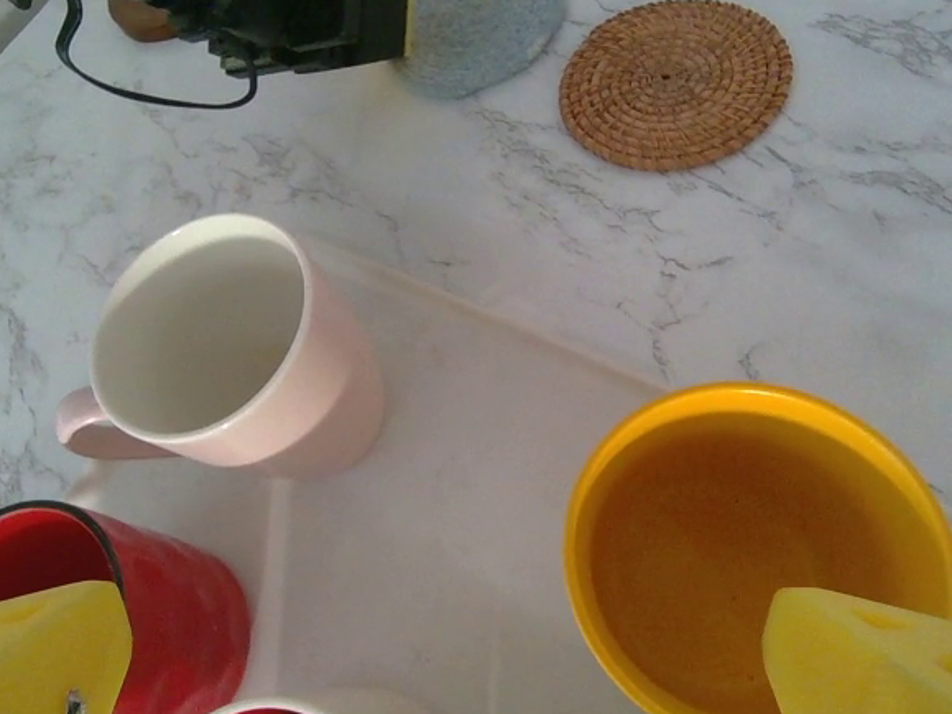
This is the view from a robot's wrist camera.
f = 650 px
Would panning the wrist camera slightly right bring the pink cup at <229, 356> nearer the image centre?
No.
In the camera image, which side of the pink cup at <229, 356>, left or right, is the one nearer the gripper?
Right.
